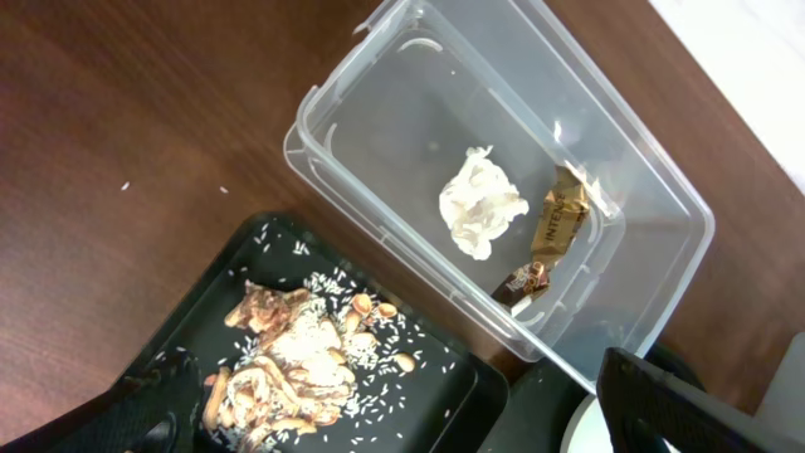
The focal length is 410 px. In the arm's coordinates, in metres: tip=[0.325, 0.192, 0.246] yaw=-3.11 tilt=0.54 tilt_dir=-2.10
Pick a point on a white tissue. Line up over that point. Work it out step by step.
White tissue: at (482, 203)
Going straight down, the gripper lands at: (306, 265)
Gap right in the picture ≈ 0.143 m
Gap up in the picture ≈ 0.054 m
Picture right, in the arm's axes = (cos(yaw), sin(yaw)) = (cos(-3.11), sin(-3.11)) = (-1.000, -0.032)
Picture up, in the arm's axes = (-sin(yaw), cos(yaw)) = (0.032, -1.000)
Move = gap right × picture right + gap up × picture up = 0.143 × (-1.000, -0.032) + 0.054 × (0.032, -1.000) = (-0.141, -0.059) m
New position = tip + move = (0.325, 0.192) + (-0.141, -0.059) = (0.184, 0.133) m
Distance to move = √((-0.141)² + (-0.059)²) = 0.153 m
Lined up before moving (within 0.02 m)? 0.153 ≥ 0.02, so no
